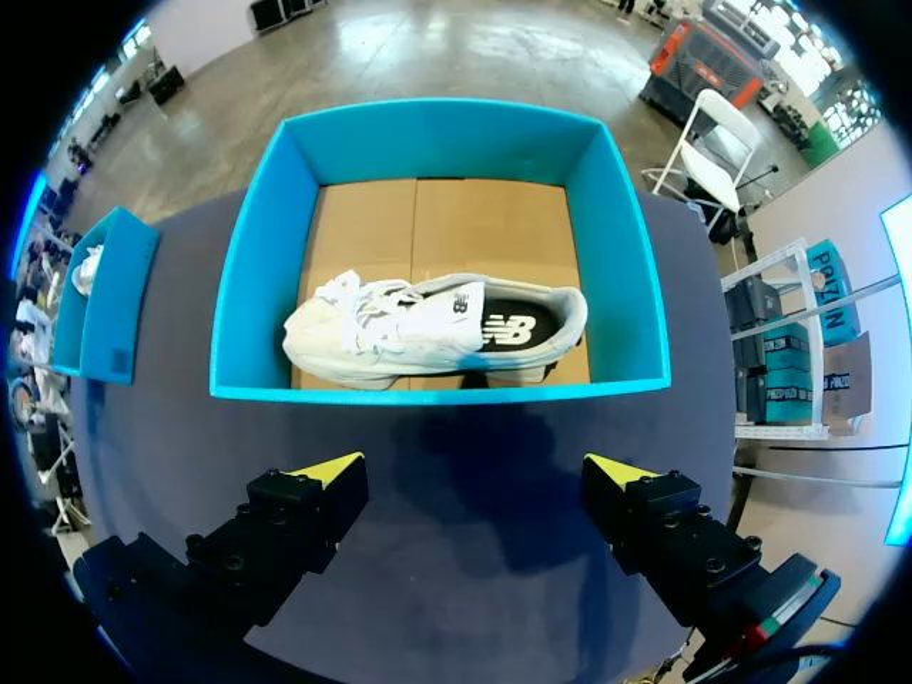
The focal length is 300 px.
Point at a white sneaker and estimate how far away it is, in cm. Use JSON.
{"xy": [428, 331], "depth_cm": 21.8}
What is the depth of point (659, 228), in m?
0.399
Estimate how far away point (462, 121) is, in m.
0.260
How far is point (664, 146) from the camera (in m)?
1.537
